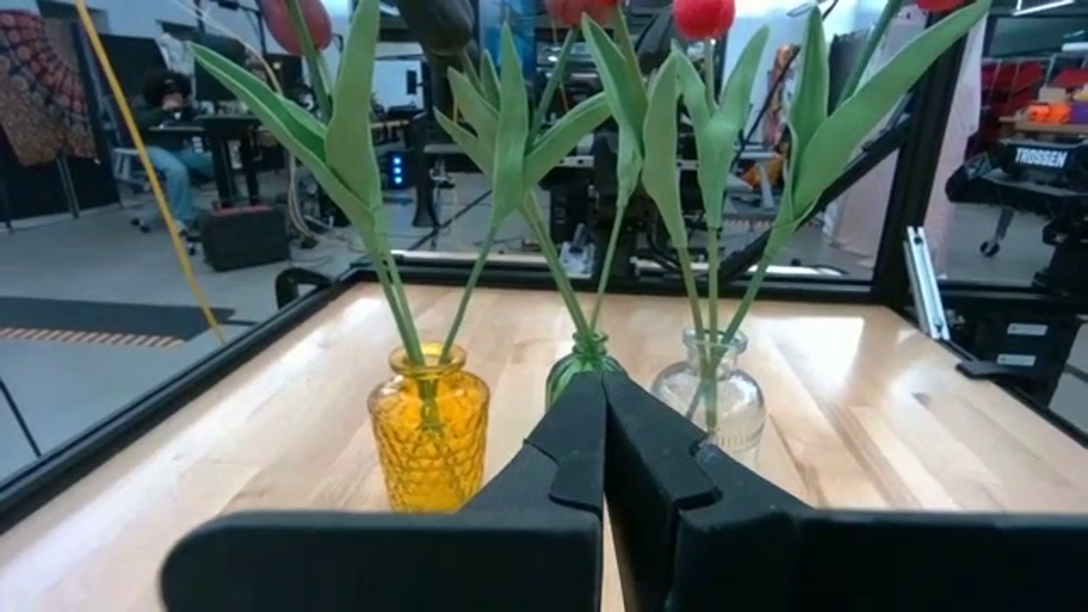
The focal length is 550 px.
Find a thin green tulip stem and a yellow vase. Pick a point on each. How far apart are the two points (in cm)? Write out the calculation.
Thin green tulip stem: pixel (493, 232), depth ≈ 30.4 cm
Yellow vase: pixel (429, 405), depth ≈ 32.2 cm
Gap across the image ≈ 10.6 cm
Depth gap = 32.2 − 30.4 = 1.8 cm
Distance = √(gap across the image² + depth gap²) = √(10.6² + 1.8²) = 10.8 cm
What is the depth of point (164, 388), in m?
0.46
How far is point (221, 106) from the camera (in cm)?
401.5
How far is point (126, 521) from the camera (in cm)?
33.6
